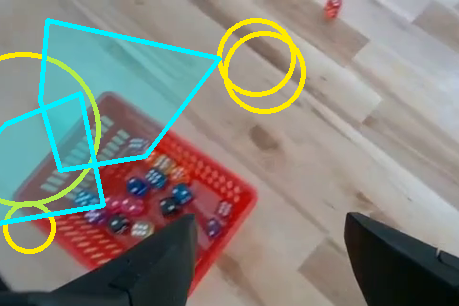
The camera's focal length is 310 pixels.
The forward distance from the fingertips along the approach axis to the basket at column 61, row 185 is 6 in.
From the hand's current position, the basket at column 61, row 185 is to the left.
